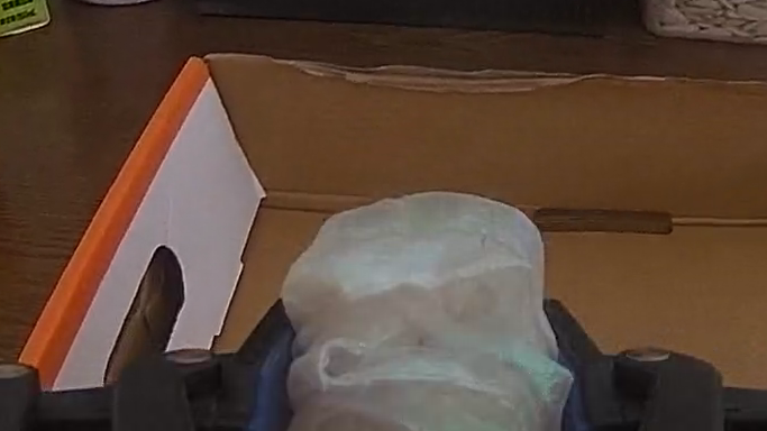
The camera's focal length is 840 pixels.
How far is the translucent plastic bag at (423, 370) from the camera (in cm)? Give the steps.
Real size ≈ 3.8 cm
Edge pixels: (291, 371), (564, 369)
Size in the image = √((564 - 291)² + (371 - 369)²) = 273 px
Distance = focal length × real size / size in the image = 840 × 3.8 / 273 = 11.7 cm
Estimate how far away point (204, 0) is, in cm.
51.5
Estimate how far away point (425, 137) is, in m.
0.328
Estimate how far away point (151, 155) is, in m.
0.260
